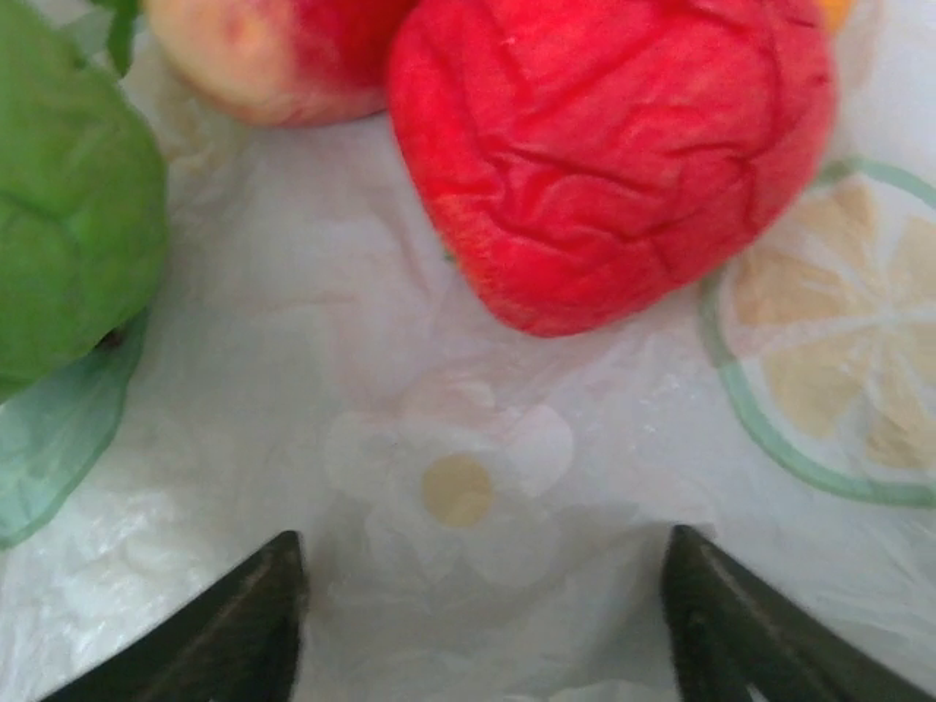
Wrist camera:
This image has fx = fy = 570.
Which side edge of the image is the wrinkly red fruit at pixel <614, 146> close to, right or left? Right.
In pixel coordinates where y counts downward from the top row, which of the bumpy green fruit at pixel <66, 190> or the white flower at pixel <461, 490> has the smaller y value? The bumpy green fruit.
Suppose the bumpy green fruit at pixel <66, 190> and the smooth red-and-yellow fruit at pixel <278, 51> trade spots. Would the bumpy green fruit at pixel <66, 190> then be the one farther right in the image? Yes.
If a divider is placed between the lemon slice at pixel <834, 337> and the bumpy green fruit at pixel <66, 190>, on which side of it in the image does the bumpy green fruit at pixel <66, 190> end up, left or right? Left.
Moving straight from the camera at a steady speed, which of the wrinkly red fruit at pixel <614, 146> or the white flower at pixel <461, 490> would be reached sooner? The wrinkly red fruit.
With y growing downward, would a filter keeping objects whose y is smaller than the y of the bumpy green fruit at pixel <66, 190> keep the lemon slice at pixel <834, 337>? No.
